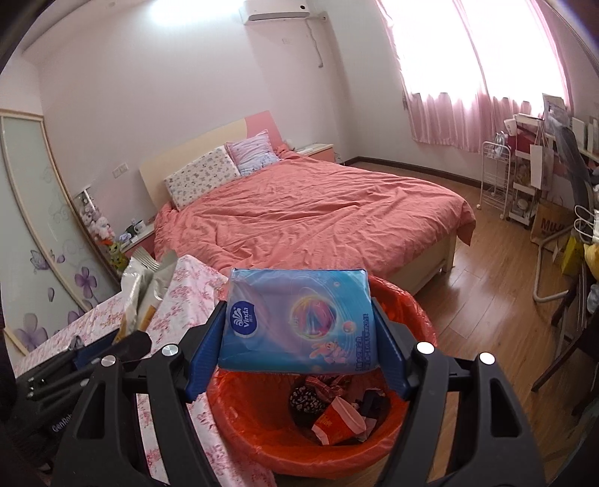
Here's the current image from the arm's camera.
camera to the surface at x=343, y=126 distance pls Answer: 2.76 m or so.
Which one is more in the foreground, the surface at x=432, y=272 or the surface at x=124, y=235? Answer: The surface at x=432, y=272.
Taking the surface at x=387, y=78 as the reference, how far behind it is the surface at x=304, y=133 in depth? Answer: Depth difference is 0.64 m.
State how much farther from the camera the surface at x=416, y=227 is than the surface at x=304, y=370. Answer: Roughly 0.68 m farther from the camera.
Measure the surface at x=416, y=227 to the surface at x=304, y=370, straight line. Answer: Roughly 0.81 m.
